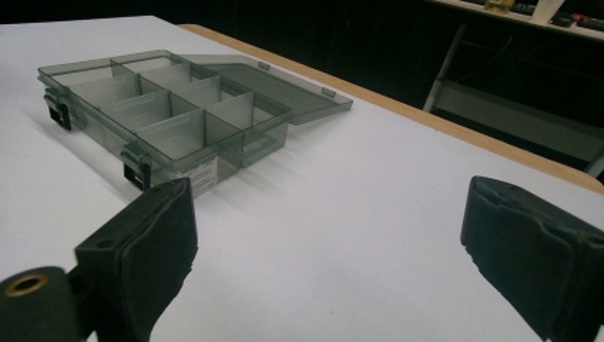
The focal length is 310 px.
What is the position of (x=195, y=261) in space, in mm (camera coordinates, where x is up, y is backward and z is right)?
(-57, -193, -66)

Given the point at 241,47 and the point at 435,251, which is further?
the point at 241,47

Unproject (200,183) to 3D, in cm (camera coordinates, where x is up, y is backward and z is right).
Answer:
(-0.9, -23.1, -7.5)

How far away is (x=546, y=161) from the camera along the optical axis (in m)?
0.404

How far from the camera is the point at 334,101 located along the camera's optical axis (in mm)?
406

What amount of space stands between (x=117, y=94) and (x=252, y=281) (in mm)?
227

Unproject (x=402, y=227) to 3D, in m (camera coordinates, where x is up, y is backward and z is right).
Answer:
(-0.045, -0.249, 0.081)

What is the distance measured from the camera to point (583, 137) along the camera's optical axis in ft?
4.340

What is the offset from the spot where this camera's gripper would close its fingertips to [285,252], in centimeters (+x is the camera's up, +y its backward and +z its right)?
(-4.9, -9.7, -2.0)

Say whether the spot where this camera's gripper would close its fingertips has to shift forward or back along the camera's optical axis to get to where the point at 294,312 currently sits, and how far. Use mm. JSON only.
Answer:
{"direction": "forward", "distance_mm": 64}

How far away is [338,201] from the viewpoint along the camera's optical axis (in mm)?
260

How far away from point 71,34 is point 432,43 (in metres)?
1.348

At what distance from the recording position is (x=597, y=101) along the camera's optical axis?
1291 millimetres

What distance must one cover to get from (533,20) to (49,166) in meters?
1.319

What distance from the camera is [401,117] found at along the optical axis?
0.421 metres

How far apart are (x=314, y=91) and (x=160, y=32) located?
34.4 cm

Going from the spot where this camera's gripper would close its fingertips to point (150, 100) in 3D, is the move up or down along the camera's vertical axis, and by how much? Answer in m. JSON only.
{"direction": "up", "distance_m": 0.069}

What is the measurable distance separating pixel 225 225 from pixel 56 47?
1.353ft

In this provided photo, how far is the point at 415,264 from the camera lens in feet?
0.723

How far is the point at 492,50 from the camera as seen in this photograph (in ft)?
4.524

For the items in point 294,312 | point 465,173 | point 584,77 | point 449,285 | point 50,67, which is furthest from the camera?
point 584,77

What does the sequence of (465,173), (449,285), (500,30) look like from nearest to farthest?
(449,285), (465,173), (500,30)

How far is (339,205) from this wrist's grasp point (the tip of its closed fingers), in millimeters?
148

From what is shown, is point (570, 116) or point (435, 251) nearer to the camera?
point (435, 251)

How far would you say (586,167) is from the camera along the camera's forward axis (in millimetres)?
1317

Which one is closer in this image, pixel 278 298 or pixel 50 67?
pixel 278 298

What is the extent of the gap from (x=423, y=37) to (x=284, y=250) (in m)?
1.442
